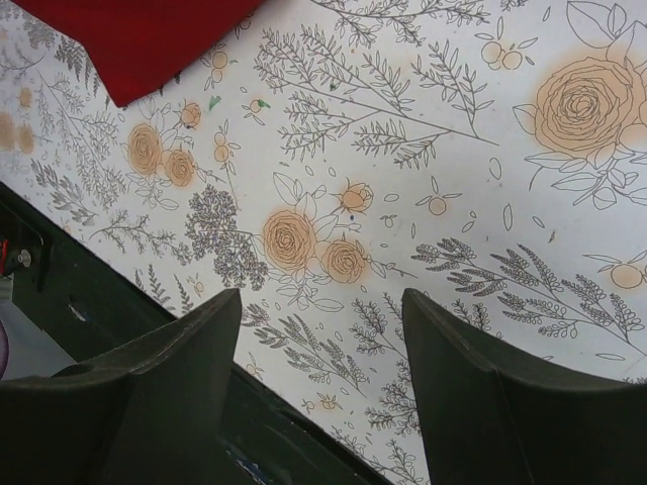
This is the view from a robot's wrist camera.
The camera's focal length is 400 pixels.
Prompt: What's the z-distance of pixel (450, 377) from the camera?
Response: roughly 9.3 centimeters

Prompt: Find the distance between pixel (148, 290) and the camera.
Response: roughly 33.4 centimeters

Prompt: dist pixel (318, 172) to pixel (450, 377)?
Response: roughly 16.9 centimeters

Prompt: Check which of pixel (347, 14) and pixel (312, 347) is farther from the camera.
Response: pixel (312, 347)

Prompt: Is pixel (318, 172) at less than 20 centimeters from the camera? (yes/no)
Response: no

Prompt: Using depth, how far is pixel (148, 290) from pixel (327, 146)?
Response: roughly 20.4 centimeters

